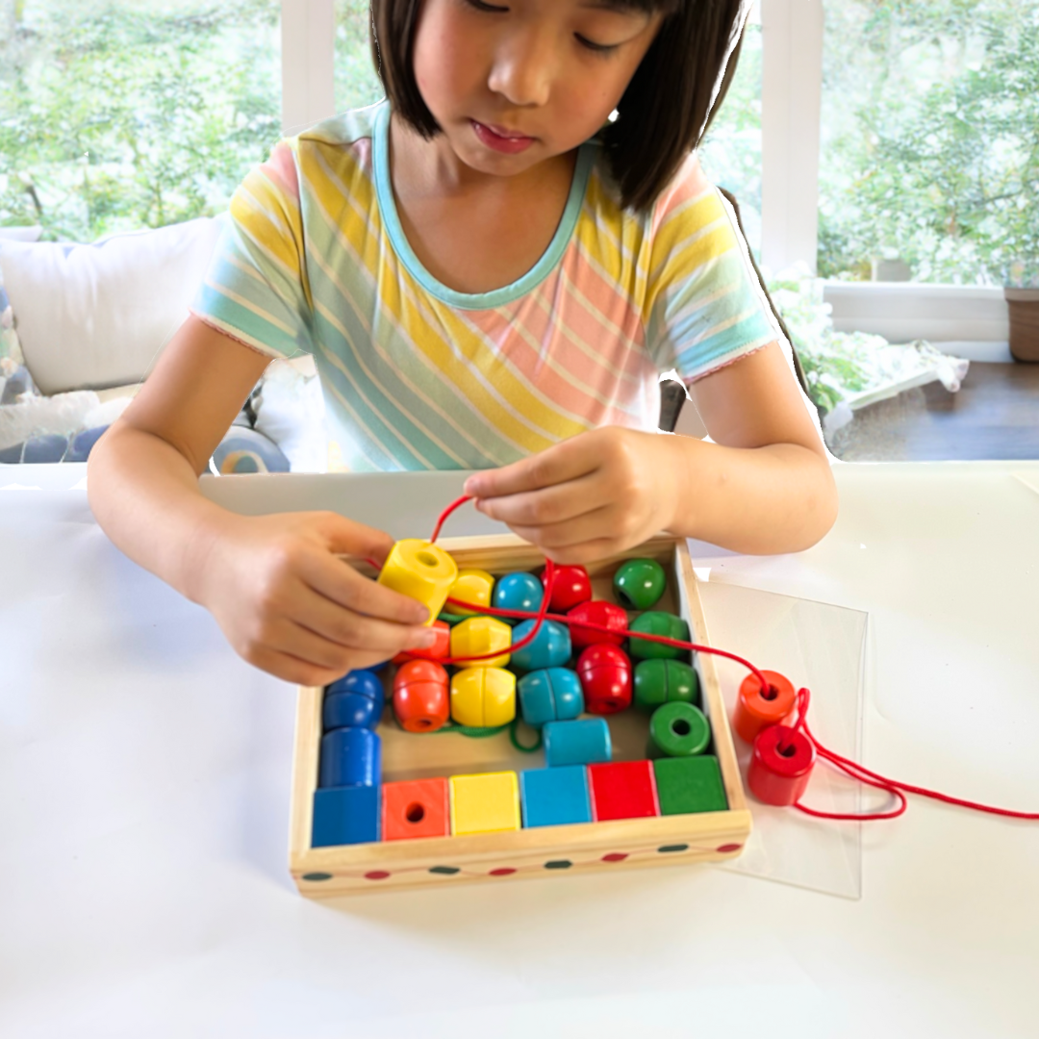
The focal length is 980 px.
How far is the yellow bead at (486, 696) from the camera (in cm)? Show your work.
Edge pixels: (450, 696), (515, 696)
Real span: about 3.7 cm
Span in pixels = 515 - 450 = 65 px
Depth = focal length * real span / span in pixels = 980 * 3.7 / 65 = 55.8 cm
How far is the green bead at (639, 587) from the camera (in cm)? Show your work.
Edge pixels: (612, 583), (665, 583)
Real span: about 3.4 cm
Span in pixels = 665 - 612 = 53 px
Depth = focal length * real span / span in pixels = 980 * 3.4 / 53 = 62.9 cm
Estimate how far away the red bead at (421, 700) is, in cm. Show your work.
Edge pixels: (421, 658), (421, 732)
Real span: about 4.2 cm
Span in pixels = 732 - 658 = 74 px
Depth = focal length * real span / span in pixels = 980 * 4.2 / 74 = 55.6 cm
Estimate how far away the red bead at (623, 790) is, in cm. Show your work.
Edge pixels: (591, 792), (655, 786)
Real span: about 3.3 cm
Span in pixels = sqrt((655 - 591)^2 + (792 - 786)^2) = 64 px
Depth = focal length * real span / span in pixels = 980 * 3.3 / 64 = 50.5 cm
